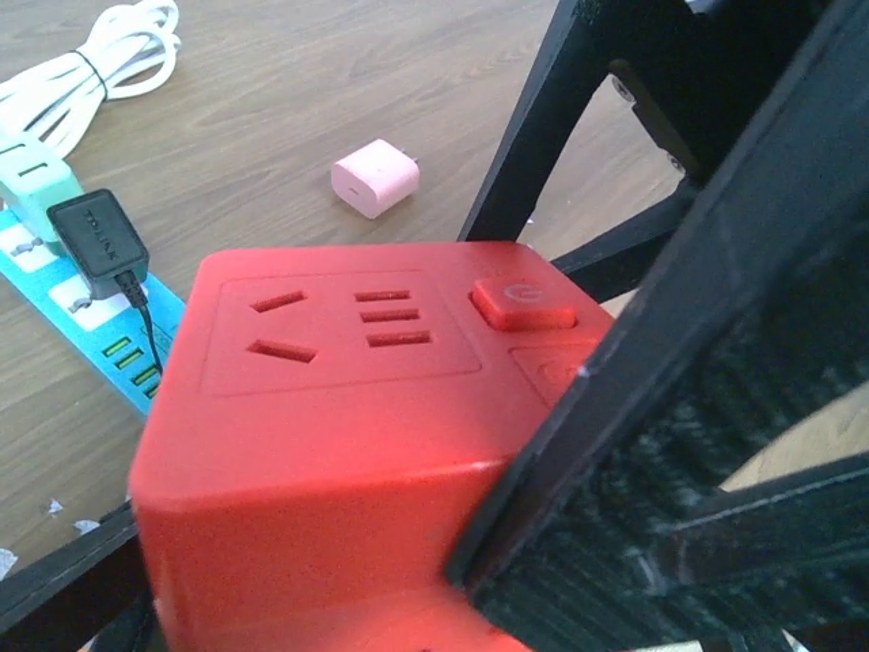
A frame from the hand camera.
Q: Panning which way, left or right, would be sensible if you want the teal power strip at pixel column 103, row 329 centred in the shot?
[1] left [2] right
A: 1
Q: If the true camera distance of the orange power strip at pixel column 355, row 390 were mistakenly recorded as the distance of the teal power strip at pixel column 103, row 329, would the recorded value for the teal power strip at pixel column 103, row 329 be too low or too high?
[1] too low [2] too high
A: 1
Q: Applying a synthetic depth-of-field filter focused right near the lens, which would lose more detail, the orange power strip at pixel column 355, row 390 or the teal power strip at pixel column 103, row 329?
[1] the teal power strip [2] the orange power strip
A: 1
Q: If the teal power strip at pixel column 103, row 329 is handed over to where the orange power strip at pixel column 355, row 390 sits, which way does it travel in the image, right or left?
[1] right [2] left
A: 1
